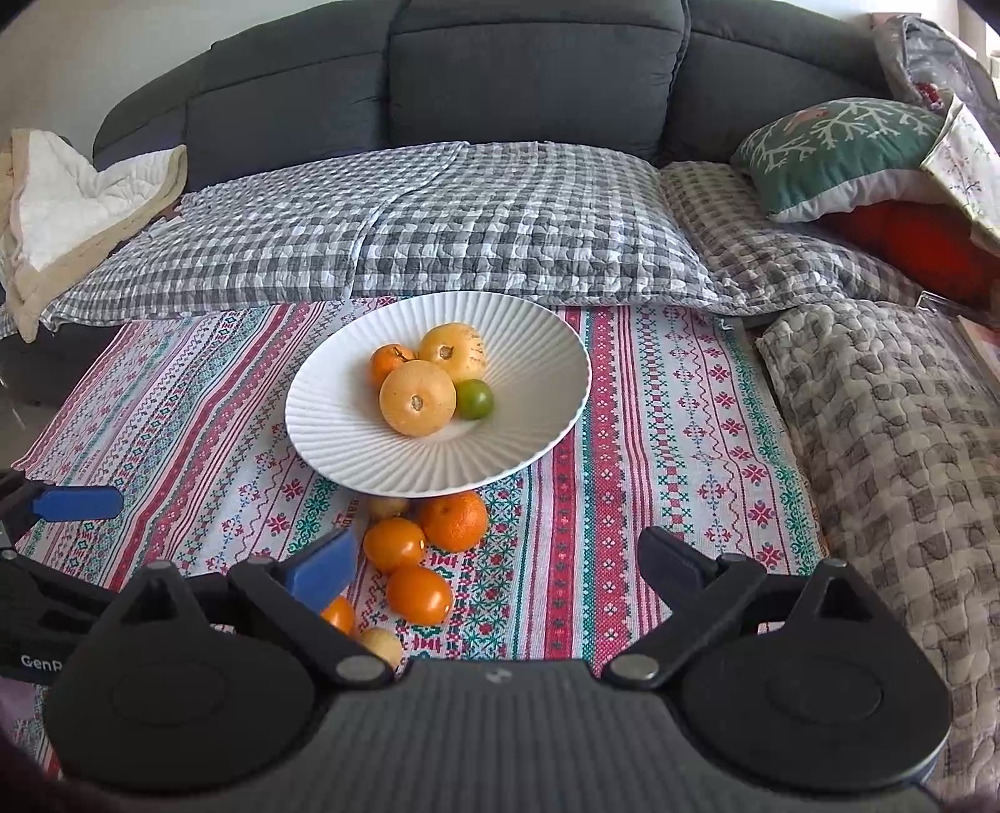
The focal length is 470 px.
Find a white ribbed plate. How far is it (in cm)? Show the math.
Position in the image: (536, 357)
Edges: (287, 427), (588, 361)
Span in pixels = √((588 − 287)² + (427 − 361)²) = 308 px
Actual span ≈ 20.9 cm
Distance from the camera = focal length × actual span / span in pixels = 470 × 20.9 / 308 = 31.9 cm
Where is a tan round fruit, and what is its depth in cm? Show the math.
Position in the image: (418, 391)
Edges: (383, 416), (451, 382)
Span in pixels = √((451 − 383)² + (416 − 382)²) = 76 px
Actual span ≈ 5.1 cm
Distance from the camera = focal length × actual span / span in pixels = 470 × 5.1 / 76 = 31.5 cm
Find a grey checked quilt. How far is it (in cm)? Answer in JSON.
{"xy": [890, 410], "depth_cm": 23.3}
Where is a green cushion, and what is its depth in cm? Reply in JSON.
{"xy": [845, 154], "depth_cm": 32.4}
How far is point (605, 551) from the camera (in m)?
0.256
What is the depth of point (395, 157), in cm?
74.7
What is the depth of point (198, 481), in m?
0.306
